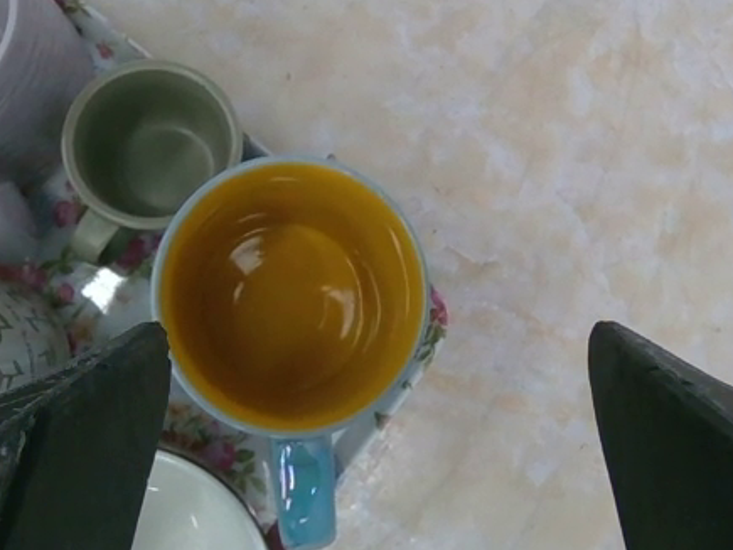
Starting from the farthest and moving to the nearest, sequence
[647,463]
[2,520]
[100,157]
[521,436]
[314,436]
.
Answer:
1. [521,436]
2. [100,157]
3. [314,436]
4. [647,463]
5. [2,520]

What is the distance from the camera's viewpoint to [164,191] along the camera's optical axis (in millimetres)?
319

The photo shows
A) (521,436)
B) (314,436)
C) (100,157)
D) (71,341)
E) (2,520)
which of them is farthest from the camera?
(521,436)

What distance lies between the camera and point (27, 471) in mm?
93

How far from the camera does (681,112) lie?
375 millimetres

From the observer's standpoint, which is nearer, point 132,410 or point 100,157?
point 132,410

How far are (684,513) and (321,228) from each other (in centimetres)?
22.9

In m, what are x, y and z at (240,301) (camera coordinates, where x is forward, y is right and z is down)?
(0.319, -0.054, 0.011)

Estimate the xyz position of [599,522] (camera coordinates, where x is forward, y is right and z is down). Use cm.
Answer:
(35.2, 11.2, 11.9)

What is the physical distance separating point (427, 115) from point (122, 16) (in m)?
0.151

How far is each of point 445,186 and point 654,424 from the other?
24.9cm

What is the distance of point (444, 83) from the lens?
35.7 centimetres

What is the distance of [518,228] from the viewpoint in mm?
357

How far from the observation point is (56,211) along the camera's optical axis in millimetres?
322

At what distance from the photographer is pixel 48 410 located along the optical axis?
0.099m

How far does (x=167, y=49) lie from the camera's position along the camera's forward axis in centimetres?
33.9

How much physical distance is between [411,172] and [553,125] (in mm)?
79

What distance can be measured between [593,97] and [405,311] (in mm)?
193

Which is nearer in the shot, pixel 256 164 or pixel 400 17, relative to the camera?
pixel 256 164

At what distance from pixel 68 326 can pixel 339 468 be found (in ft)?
0.434

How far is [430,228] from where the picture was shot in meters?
0.351

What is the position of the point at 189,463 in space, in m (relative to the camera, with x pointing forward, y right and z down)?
(0.246, -0.058, 0.062)

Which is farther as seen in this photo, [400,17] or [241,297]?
[400,17]
